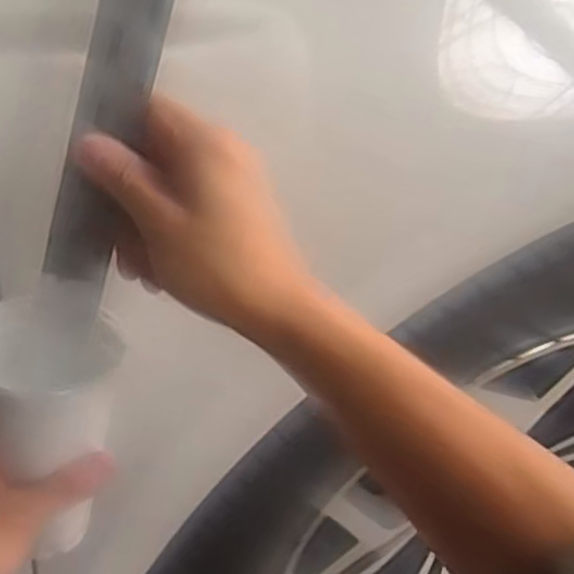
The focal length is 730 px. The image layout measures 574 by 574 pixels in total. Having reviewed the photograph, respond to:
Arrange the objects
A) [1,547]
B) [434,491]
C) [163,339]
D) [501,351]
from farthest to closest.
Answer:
[501,351] > [163,339] > [1,547] > [434,491]

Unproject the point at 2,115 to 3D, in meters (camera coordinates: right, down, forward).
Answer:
(-0.139, -0.084, 0.344)

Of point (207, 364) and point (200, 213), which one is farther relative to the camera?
point (207, 364)

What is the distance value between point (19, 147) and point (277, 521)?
451 mm

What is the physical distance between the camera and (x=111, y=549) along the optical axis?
55.0 centimetres

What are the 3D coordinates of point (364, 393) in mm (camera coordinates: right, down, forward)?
(31, 43, 301)

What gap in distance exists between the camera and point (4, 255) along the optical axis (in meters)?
0.38

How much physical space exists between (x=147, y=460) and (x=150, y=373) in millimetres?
82

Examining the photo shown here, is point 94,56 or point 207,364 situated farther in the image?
point 207,364

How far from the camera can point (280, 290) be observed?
0.969 ft

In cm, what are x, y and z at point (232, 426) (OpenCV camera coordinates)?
(-3.9, 9.9, 51.5)

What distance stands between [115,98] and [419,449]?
7.78 inches

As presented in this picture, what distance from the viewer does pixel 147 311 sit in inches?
17.54

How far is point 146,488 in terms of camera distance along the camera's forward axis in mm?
527

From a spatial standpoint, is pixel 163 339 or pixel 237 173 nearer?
pixel 237 173

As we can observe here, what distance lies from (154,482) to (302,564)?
26.8 cm

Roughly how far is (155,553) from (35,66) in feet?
1.32

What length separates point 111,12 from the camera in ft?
1.01

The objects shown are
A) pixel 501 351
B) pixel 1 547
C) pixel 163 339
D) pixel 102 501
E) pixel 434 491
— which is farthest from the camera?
pixel 501 351

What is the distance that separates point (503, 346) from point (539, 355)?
59mm

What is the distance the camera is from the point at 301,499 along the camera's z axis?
672 mm

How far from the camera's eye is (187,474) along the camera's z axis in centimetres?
53.1

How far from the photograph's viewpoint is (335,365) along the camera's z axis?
11.84 inches
